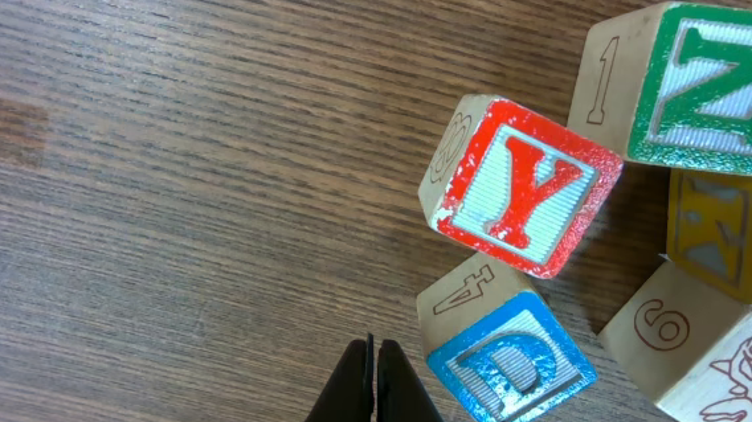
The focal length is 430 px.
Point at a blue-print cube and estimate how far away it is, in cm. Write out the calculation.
Location: (506, 360)
Edge pixels: (444, 383), (547, 308)
Apparent size = sqrt((547 - 444)^2 + (383 - 308)^2) = 127 px
Physical size ≈ 2.9 cm
Distance = focal length * physical size / apparent size = 430 * 2.9 / 127 = 9.8 cm
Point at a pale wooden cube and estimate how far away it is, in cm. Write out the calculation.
Location: (710, 360)
Edge pixels: (670, 414), (746, 305)
Apparent size = sqrt((746 - 670)^2 + (414 - 305)^2) = 133 px
Physical size ≈ 3.0 cm
Distance = focal length * physical size / apparent size = 430 * 3.0 / 133 = 9.7 cm
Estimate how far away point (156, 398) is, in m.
0.139
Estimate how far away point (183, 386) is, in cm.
13.7
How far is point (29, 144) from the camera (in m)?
0.118
